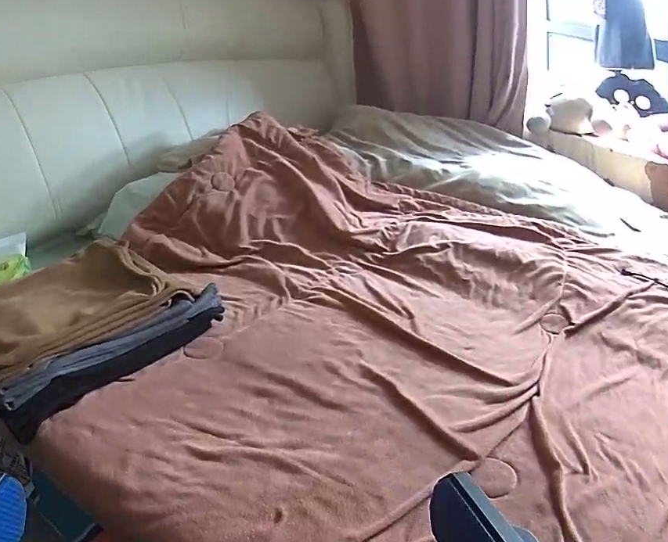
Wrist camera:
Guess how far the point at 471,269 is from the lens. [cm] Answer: approx. 83.1 centimeters
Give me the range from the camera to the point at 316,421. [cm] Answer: approx. 45.0 centimeters
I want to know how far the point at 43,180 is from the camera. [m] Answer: approx. 1.045 meters
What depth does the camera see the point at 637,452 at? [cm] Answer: approx. 43.1 centimeters
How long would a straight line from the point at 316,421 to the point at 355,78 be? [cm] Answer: approx. 153.5 centimeters
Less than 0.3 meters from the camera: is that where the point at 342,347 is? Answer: no
